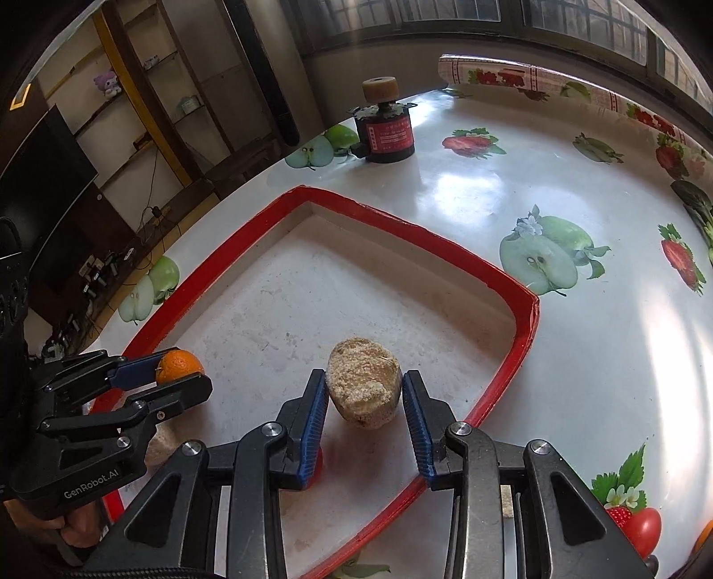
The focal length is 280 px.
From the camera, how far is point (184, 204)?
1.385m

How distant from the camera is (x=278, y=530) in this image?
0.142 ft

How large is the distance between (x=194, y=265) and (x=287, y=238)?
0.352 ft

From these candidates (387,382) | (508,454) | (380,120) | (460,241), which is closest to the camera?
(508,454)

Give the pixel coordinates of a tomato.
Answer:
[646,530]

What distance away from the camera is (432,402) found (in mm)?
90

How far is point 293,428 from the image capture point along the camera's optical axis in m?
0.079

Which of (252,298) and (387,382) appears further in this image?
(252,298)

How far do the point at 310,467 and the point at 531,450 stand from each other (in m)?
0.066

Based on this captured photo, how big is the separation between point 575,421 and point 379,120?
28.5 cm

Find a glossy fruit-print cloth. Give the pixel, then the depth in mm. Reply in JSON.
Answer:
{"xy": [579, 187], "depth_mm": 188}

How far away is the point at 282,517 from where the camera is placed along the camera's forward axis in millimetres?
109

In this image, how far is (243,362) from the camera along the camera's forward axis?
0.165m

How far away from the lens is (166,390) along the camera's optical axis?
0.371 feet

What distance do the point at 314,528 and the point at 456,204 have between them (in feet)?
0.789

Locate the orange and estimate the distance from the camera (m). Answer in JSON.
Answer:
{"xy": [178, 363], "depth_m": 0.134}

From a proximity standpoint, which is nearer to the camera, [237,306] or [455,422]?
[455,422]

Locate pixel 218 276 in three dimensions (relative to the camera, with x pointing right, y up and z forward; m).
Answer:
(-0.117, 0.024, 0.199)

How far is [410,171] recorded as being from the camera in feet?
0.800

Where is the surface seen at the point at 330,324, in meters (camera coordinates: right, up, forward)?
(-0.020, -0.011, 0.166)
